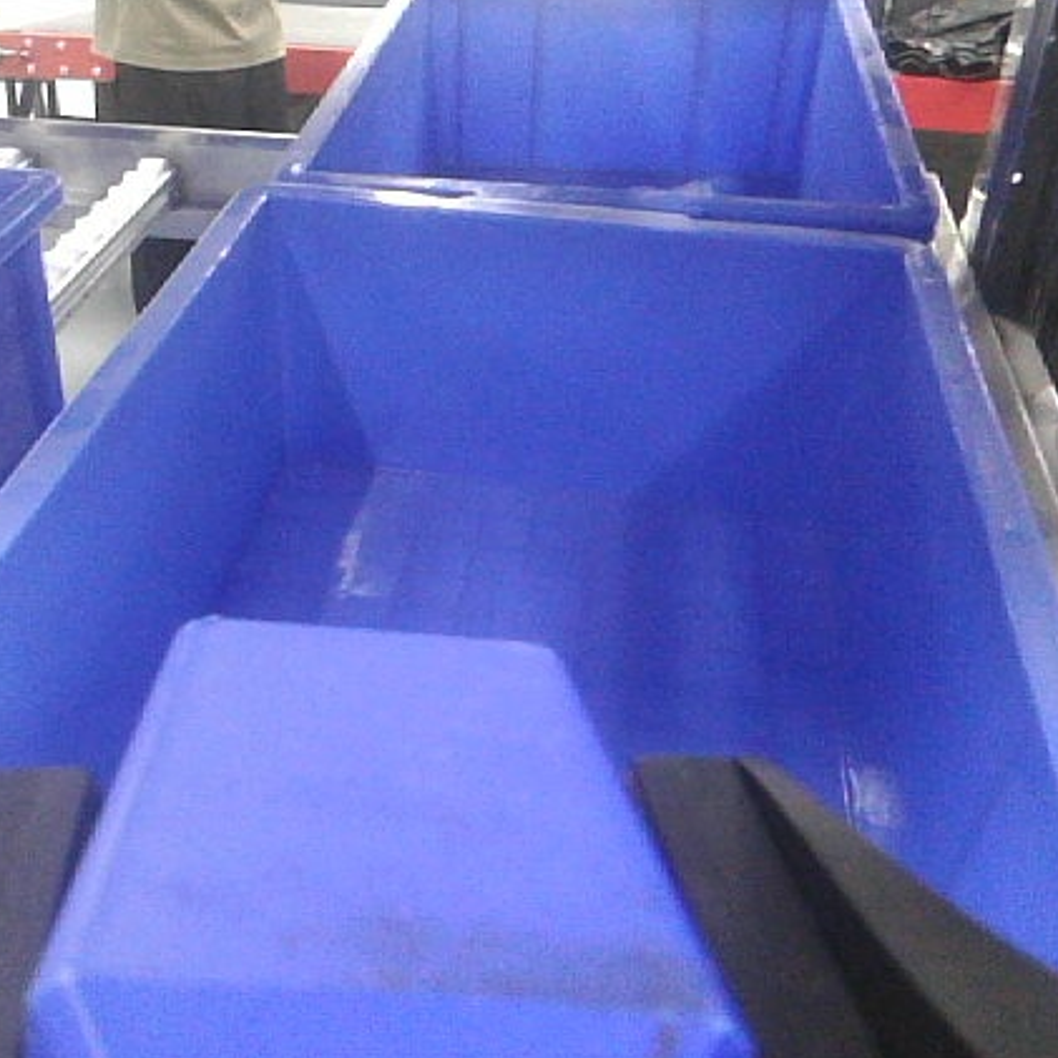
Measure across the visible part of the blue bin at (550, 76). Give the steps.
Real size ≈ 35.7 cm
Edges: (353, 58), (901, 108)
Size in pixels = √((901 - 353)² + (108 - 58)²) = 550 px
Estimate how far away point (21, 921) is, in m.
0.086
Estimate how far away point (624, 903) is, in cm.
7.9
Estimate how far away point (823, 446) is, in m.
0.672
